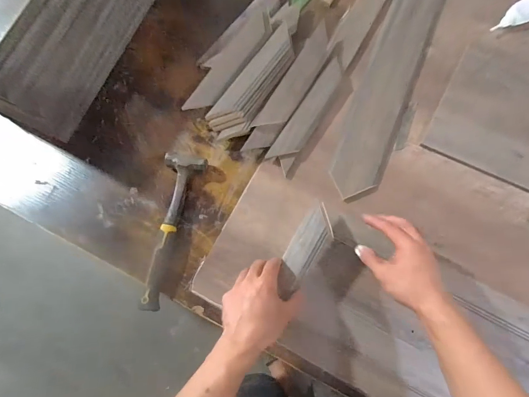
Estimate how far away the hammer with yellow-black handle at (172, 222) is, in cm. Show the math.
Edges: (182, 154), (155, 311)
Physical size ~ 28.0 cm
Size in the image = sqrt((182 - 155)**2 + (311 - 154)**2) = 159 px
Focal length ~ 320 px
Distance from the camera = focal length * physical size / size in the image = 320 * 28.0 / 159 = 56.4 cm
